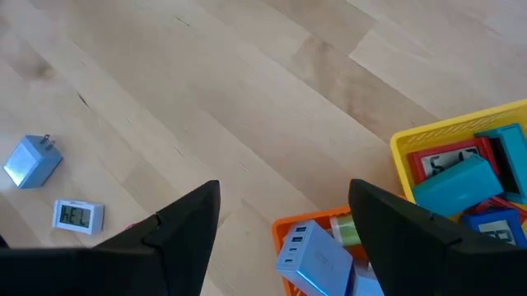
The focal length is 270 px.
how far is the yellow bin at pixel [448, 131] off the gripper centerline, left or right, in centimeters? Tell me briefly.
Answer: About 13.8 centimetres right, I think.
Still short of the yellow bin at pixel [448, 131] after the jaws advance 20 centimetres straight ahead? (Y/N)
Answer: N
